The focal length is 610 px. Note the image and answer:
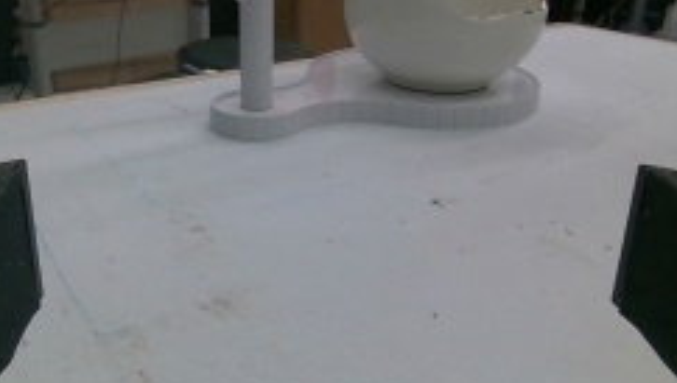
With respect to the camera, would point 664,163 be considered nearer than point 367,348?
No

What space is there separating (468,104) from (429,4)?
72mm

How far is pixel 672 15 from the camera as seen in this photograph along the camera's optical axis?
4.093 m

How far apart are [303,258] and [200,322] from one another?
0.182ft

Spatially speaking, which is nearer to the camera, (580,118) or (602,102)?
(580,118)

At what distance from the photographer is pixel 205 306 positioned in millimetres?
216

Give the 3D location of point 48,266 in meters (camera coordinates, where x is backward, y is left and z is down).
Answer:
(-0.228, 0.114, 0.030)

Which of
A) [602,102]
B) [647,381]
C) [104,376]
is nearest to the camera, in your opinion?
[104,376]

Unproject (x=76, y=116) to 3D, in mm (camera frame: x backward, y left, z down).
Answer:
(-380, 172, -49)

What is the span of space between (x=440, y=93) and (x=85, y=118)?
0.781 ft

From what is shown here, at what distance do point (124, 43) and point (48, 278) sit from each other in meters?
1.848

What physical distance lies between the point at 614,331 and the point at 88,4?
1.883 m

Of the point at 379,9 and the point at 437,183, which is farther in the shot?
the point at 379,9

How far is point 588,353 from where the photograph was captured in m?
0.211

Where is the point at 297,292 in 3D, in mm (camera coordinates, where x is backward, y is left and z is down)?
(-228, 16, 37)

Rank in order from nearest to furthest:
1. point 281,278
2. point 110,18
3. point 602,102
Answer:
point 281,278
point 602,102
point 110,18

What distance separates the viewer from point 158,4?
1.910 metres

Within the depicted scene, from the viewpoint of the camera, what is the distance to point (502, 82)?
452 mm

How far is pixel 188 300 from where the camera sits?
21.8 centimetres

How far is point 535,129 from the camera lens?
1.328 ft

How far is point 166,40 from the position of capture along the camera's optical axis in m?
1.988

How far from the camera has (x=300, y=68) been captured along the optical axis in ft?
1.550

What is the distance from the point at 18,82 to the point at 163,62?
0.917 m
